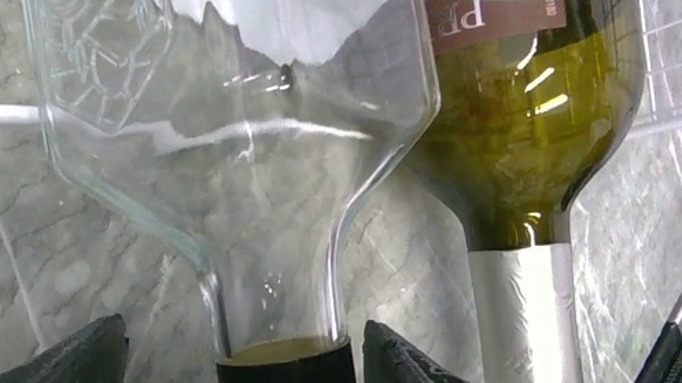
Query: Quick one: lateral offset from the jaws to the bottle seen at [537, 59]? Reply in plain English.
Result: Taken left-right from the claw, the bottle seen at [537, 59] is located 2.9 inches to the right.
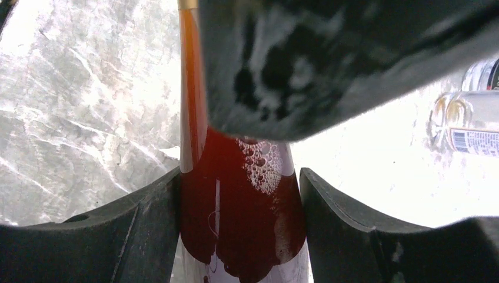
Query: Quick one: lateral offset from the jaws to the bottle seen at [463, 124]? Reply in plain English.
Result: Taken left-right from the claw, the bottle seen at [463, 124] is located 11.2 inches to the right.
